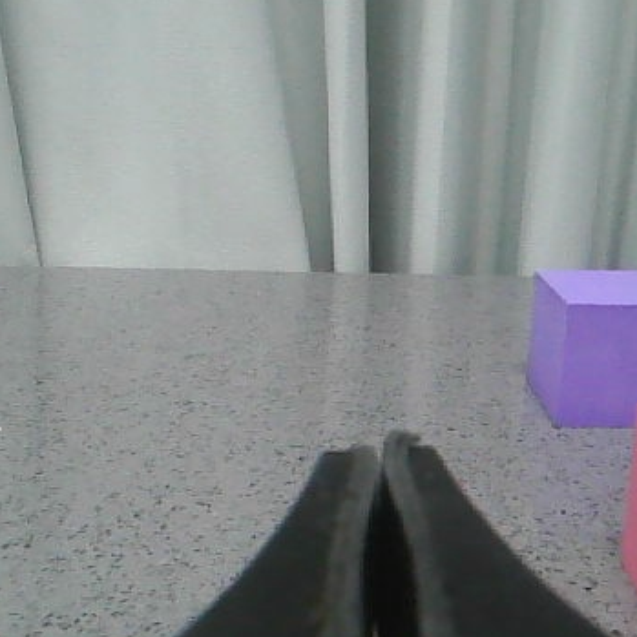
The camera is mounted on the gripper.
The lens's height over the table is 17 centimeters.
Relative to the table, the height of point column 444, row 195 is 6 centimeters.
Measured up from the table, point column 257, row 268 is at 0 centimeters.
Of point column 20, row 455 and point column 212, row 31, point column 20, row 455 is lower.
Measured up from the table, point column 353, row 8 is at 19 centimeters.
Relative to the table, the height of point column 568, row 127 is 11 centimeters.
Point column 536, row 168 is 8 centimeters above the table.
